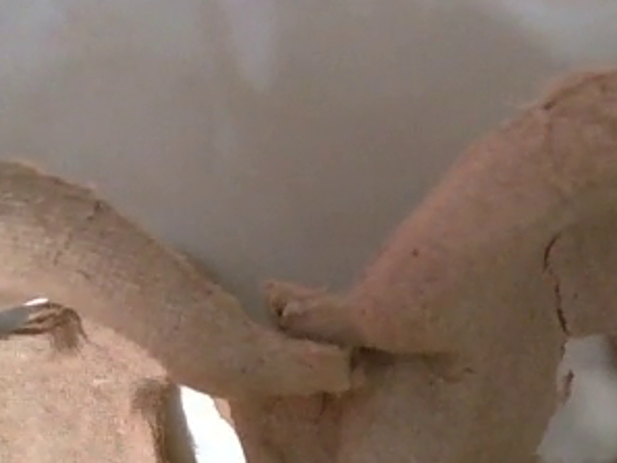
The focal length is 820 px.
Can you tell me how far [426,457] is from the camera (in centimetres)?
7.7

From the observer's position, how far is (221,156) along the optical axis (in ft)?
0.35

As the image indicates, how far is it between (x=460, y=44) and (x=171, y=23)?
36 mm

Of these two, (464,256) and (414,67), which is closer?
(464,256)

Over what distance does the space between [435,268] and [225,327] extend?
0.02 metres

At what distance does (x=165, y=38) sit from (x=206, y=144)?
14mm

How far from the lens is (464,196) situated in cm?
6.8

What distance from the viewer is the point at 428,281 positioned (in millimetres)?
70

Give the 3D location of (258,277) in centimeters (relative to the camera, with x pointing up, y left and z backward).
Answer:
(-0.6, 0.7, -11.2)

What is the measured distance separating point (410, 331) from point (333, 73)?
0.04 m

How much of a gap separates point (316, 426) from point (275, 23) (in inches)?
1.97

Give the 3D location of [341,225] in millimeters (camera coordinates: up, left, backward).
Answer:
(1, -5, -108)

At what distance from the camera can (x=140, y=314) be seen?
0.232 ft

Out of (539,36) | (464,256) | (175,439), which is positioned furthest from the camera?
(175,439)

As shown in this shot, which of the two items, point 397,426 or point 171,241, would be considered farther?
point 171,241

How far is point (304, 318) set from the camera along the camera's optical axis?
0.08 metres

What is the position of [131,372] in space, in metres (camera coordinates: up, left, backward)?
(-0.019, 0.024, -0.114)

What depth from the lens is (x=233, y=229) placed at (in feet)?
0.36

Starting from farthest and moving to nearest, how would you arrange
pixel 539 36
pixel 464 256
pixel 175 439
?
pixel 175 439 > pixel 539 36 > pixel 464 256

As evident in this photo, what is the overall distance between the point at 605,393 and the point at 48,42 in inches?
3.42

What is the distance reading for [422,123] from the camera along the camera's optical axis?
0.10m

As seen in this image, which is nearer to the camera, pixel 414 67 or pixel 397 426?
pixel 397 426

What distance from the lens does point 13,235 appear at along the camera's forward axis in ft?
0.23
